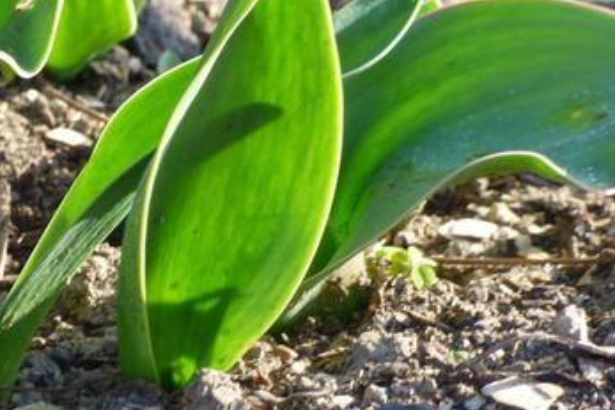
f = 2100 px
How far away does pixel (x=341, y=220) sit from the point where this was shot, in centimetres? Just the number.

48.1

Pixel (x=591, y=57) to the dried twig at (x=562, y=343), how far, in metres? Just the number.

0.065

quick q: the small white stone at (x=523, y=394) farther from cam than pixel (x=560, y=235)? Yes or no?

no

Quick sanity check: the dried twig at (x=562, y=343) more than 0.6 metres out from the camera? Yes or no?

no

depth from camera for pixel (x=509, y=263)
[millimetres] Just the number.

523

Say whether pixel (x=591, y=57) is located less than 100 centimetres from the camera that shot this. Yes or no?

yes

